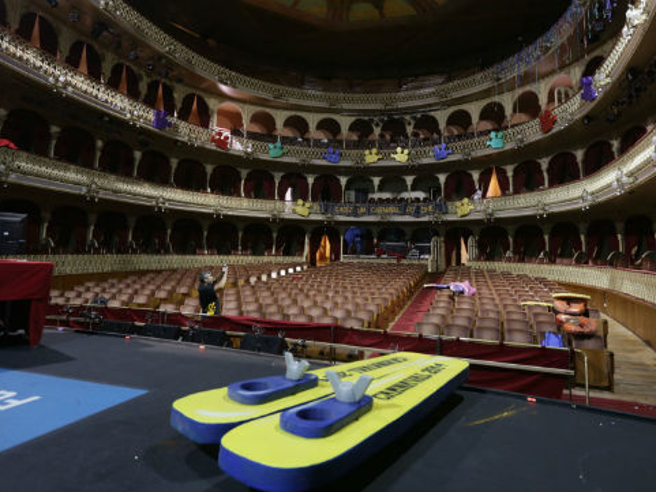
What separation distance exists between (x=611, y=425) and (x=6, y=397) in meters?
4.09

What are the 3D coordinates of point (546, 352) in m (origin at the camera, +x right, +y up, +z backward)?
(2.62, -1.27, -4.29)

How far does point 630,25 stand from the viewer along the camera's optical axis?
9.36 m

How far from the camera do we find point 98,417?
247 cm

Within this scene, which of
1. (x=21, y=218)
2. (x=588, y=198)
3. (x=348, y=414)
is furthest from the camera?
(x=588, y=198)

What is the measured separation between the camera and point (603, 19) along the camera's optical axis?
44.0 ft

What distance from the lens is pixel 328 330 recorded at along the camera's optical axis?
5822 mm

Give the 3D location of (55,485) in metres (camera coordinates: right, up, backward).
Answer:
(-1.20, -1.06, -1.74)

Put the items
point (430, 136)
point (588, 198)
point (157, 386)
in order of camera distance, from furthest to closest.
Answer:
point (430, 136) > point (588, 198) > point (157, 386)

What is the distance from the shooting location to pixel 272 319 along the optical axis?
6607 mm

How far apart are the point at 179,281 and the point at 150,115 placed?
8711mm

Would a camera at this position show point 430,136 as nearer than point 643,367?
No

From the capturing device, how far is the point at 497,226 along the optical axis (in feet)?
65.6

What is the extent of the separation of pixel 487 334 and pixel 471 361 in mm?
1302

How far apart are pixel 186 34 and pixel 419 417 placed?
2522 cm

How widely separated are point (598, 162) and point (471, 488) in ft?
60.6

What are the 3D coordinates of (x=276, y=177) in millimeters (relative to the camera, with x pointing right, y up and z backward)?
(-3065, 4135, -22914)

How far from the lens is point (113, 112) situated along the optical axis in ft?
48.4

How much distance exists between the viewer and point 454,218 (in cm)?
1926

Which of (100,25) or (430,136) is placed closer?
(100,25)

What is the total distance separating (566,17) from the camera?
14.9 m

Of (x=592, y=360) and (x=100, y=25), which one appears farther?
(x=100, y=25)

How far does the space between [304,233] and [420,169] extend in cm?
812
